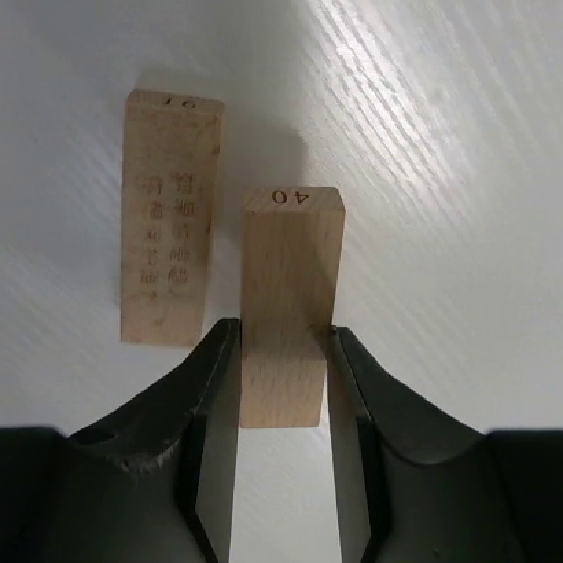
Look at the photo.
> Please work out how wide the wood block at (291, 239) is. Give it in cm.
2.3
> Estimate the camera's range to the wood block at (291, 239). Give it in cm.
13.0
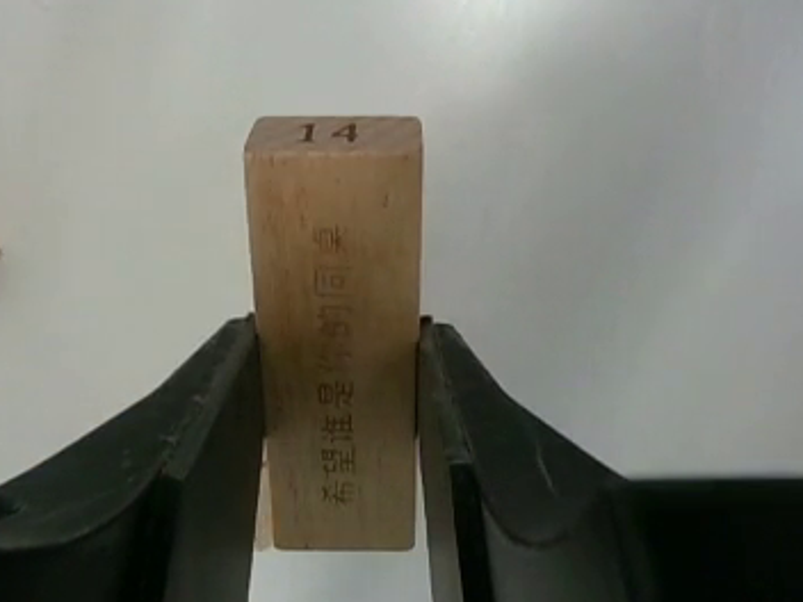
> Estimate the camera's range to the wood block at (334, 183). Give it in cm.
12.1
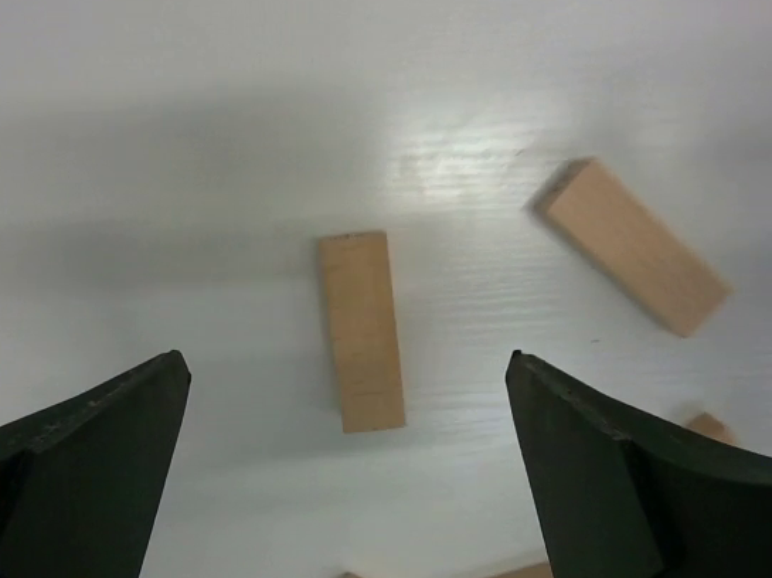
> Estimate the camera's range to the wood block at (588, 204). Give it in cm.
19.6
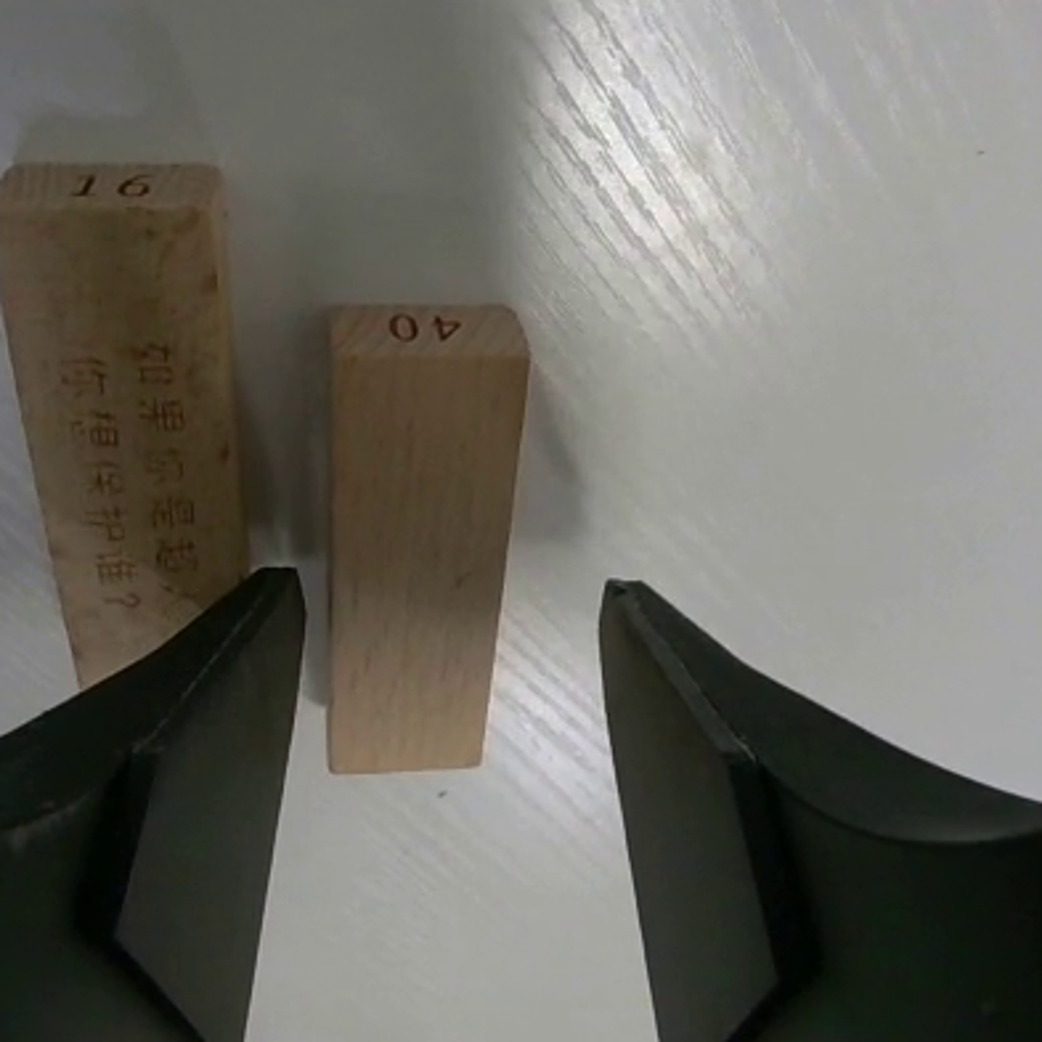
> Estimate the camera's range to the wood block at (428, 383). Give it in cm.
12.7
